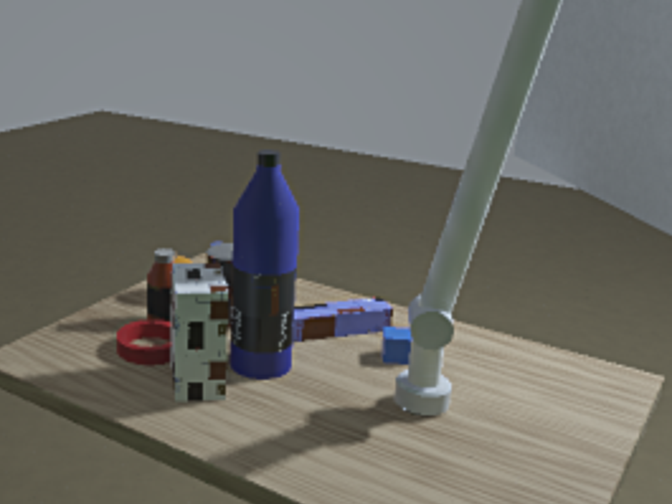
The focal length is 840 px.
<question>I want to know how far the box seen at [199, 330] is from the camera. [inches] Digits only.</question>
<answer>41.9</answer>
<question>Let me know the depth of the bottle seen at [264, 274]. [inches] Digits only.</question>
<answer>44.0</answer>
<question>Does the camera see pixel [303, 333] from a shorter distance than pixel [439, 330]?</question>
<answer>No</answer>
